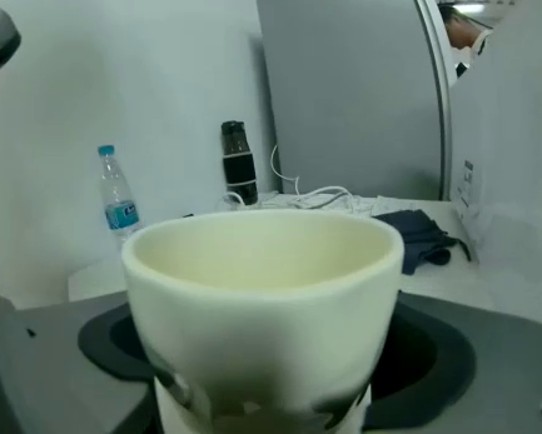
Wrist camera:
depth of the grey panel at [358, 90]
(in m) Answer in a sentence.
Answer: That's 0.431m.
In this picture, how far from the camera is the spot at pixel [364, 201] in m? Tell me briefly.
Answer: 0.443m.
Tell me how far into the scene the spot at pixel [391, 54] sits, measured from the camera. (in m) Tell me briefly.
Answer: 0.353m from the camera.
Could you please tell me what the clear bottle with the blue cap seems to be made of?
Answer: It seems to be made of clear plastic.
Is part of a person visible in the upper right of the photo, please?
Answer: Yes, part of a person's head can be seen in the upper right.
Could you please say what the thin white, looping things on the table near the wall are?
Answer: They appear to be white cables.
